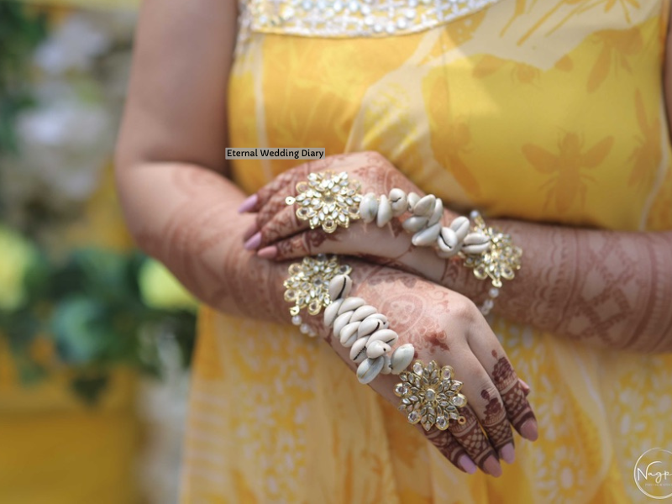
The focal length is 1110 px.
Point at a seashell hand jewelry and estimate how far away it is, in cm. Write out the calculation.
Position in the image: (422, 223)
Edges: (296, 185), (520, 264)
Size in the image = √((520 − 296)² + (264 − 185)²) = 238 px
Actual size ≈ 15.8 cm
Depth = focal length × actual size / size in the image = 1110 × 15.8 / 238 = 73.7 cm
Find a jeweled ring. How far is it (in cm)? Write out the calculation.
Position in the image: (328, 200)
Edges: (285, 201), (360, 200)
Size in the image = √((360 − 285)² + (201 − 200)²) = 75 px
Actual size ≈ 5.1 cm
Depth = focal length × actual size / size in the image = 1110 × 5.1 / 75 = 75.5 cm
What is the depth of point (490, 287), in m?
0.758
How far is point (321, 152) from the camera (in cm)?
80.3
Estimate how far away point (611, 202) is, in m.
0.768
